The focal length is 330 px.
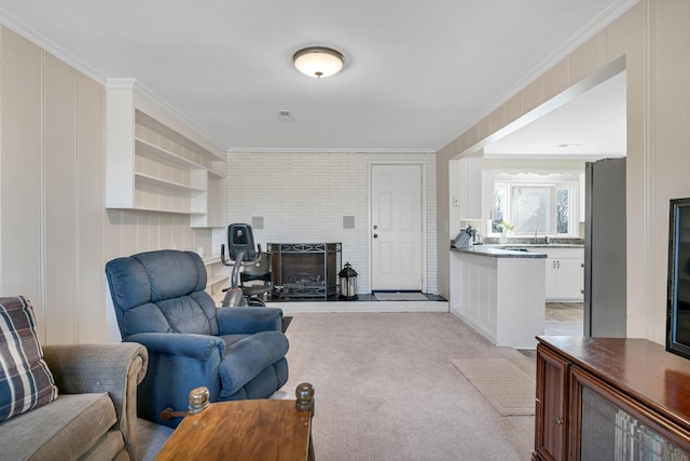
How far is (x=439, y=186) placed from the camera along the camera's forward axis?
5.10 metres

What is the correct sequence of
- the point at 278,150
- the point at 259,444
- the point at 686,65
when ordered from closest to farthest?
the point at 259,444 < the point at 686,65 < the point at 278,150

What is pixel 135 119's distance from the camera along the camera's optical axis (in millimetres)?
3004

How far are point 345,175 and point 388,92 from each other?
237 centimetres

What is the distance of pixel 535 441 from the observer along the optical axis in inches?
65.3

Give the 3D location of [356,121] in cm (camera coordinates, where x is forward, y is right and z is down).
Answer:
(382, 13, -125)

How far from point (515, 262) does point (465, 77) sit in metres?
1.88

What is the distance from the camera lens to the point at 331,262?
16.9 ft

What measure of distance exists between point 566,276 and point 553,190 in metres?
1.60

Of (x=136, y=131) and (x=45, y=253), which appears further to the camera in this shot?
(x=136, y=131)

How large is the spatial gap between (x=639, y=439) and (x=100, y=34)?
3.33 metres

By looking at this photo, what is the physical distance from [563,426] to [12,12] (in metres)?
3.52

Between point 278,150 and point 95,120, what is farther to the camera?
point 278,150

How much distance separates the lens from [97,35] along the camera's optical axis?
6.89 ft

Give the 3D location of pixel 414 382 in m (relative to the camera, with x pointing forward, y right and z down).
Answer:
(2.60, 0.54, 1.19)

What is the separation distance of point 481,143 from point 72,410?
12.7ft

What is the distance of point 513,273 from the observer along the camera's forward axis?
133 inches

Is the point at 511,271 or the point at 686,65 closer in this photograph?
the point at 686,65

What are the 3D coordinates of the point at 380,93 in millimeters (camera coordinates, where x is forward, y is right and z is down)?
(2992, 315, -1231)

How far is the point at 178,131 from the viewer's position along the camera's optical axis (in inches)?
139

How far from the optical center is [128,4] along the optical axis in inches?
70.6

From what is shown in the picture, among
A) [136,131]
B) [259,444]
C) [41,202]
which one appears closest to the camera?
[259,444]

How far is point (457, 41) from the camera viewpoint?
7.05ft
